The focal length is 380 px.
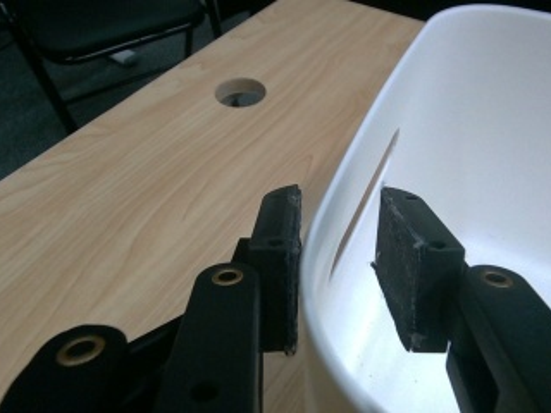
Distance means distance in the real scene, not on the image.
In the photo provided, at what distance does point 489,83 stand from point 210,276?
19.3 cm

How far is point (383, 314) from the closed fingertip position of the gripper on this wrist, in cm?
12.6

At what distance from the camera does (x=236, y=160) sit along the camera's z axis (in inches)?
12.23

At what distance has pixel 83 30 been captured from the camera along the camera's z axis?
814 millimetres

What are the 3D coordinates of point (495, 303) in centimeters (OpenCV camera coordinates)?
(3.8, 1.7, 6.1)

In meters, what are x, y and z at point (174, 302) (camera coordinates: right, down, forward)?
(-0.061, 0.059, 0.234)

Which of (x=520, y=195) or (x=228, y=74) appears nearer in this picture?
(x=520, y=195)

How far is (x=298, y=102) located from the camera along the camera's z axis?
358mm

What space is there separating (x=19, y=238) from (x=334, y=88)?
0.292 metres

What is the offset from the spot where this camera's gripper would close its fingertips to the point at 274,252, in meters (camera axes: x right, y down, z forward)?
(-0.019, 0.002, -0.035)

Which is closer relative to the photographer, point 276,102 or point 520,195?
point 520,195

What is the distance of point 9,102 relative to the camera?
1392 millimetres

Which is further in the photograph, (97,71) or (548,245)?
(97,71)

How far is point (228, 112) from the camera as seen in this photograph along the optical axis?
13.83 inches

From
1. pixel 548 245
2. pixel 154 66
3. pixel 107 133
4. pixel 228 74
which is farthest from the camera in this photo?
pixel 154 66

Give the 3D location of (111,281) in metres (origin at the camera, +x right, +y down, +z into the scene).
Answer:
(-0.104, 0.048, 0.246)

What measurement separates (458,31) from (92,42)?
0.813 metres

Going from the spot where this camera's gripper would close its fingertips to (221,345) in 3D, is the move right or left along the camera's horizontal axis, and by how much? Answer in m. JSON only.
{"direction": "left", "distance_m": 0.027}

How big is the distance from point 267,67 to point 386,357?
31.0 centimetres

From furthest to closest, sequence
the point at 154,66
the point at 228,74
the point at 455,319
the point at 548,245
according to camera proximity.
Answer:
1. the point at 154,66
2. the point at 228,74
3. the point at 548,245
4. the point at 455,319

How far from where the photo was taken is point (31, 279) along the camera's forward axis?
249mm

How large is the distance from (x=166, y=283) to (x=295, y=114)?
7.51 inches

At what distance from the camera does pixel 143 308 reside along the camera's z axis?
0.233 meters

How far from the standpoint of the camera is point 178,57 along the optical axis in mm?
1445

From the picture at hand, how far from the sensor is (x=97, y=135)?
33.6 cm

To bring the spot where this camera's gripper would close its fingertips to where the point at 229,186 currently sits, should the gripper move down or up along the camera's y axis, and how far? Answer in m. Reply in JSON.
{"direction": "up", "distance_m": 0.023}

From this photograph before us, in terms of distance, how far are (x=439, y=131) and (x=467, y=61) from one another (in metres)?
0.041
